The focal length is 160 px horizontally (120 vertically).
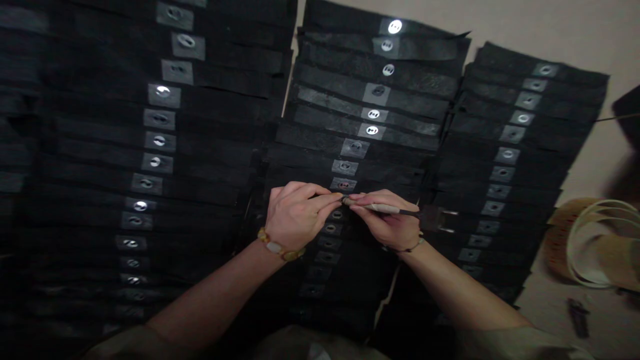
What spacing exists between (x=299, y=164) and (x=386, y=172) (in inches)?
5.72

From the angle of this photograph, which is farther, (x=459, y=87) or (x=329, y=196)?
(x=459, y=87)

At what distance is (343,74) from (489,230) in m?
0.45

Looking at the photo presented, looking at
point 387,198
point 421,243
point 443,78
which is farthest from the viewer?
point 443,78

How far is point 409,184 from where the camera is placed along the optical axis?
10.73 inches

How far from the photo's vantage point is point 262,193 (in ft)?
0.80

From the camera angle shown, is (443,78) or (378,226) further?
(443,78)

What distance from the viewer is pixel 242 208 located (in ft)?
0.81

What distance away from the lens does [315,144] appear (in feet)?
0.80

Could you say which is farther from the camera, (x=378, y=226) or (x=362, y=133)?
(x=362, y=133)

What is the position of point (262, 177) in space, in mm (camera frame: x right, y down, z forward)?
(-77, -5, 241)

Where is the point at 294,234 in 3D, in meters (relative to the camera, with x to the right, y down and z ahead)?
(-0.023, 0.087, 0.191)

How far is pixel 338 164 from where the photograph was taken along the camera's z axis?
250 millimetres

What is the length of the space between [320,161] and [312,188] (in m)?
0.06

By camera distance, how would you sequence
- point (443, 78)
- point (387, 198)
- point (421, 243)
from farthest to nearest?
point (443, 78) > point (421, 243) > point (387, 198)

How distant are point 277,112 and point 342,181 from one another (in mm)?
168

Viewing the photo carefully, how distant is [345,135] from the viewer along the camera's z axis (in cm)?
24.4

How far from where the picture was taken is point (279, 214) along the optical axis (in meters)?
0.20

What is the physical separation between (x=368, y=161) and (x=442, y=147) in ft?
0.43

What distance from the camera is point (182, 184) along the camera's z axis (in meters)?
0.23

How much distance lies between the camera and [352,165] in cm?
25.2

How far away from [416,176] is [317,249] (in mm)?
236

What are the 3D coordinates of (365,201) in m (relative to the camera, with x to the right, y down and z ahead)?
(0.070, 0.038, 0.213)
